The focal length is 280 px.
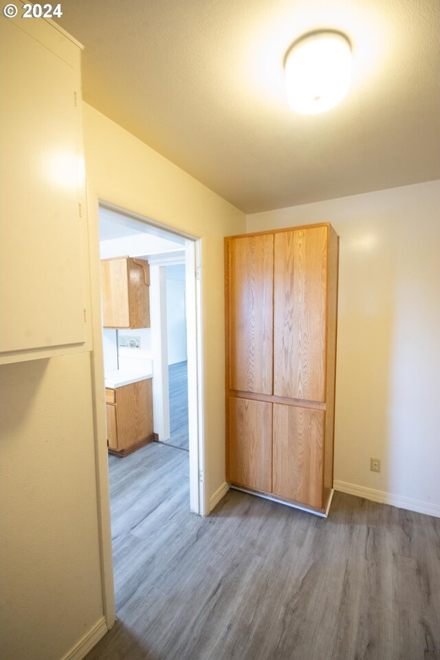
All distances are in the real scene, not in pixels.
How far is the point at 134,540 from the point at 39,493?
1202 millimetres

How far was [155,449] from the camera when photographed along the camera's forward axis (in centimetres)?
330

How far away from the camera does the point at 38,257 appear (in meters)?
0.82

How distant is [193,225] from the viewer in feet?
6.45

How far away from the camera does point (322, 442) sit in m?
2.06

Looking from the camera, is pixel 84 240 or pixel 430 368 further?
pixel 430 368

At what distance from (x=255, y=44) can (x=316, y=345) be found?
63.3 inches

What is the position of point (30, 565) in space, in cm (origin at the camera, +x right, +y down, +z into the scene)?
(-73, 91, 110)

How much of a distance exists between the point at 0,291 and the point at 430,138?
2104mm

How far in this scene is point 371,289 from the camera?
7.57ft

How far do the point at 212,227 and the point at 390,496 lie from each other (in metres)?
2.59

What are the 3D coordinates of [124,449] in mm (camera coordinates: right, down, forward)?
(-1053, 1327, 3141)

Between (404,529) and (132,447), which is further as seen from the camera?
(132,447)

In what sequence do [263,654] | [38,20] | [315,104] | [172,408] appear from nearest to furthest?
1. [38,20]
2. [315,104]
3. [263,654]
4. [172,408]

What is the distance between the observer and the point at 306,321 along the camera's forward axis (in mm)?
2035

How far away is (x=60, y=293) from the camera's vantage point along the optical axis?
2.88ft

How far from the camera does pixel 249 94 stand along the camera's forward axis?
121cm

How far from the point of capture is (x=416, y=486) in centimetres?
222

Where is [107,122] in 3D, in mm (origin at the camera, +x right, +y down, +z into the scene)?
(-533, -984, 1348)

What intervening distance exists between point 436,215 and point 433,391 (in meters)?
1.30

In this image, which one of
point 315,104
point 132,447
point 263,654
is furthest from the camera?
point 132,447

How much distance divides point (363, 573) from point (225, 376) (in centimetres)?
153
